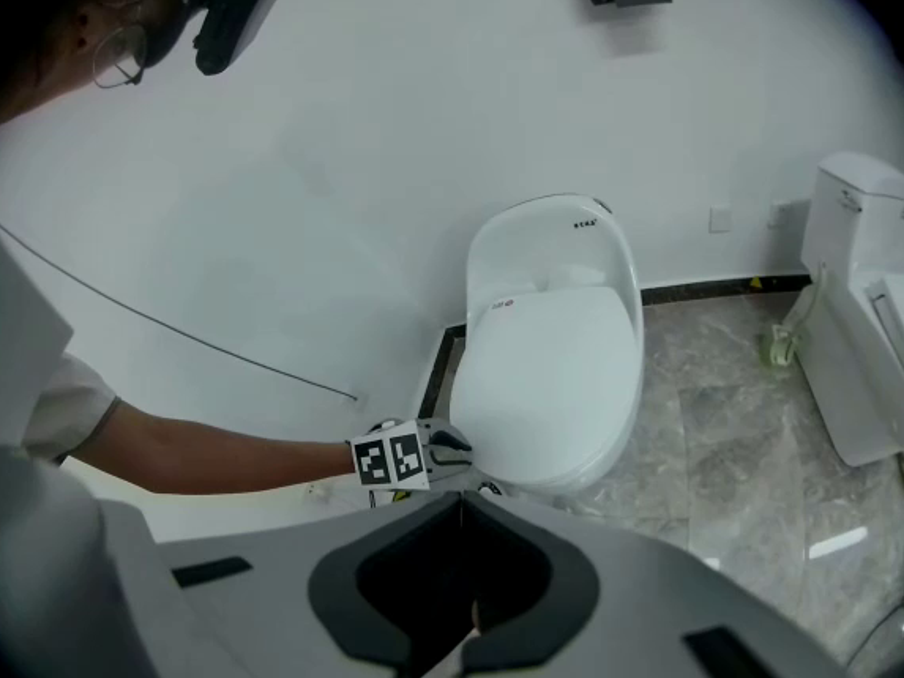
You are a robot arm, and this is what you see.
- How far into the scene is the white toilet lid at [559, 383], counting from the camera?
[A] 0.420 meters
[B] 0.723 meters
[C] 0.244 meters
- A
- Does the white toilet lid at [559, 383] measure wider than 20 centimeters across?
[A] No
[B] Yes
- B
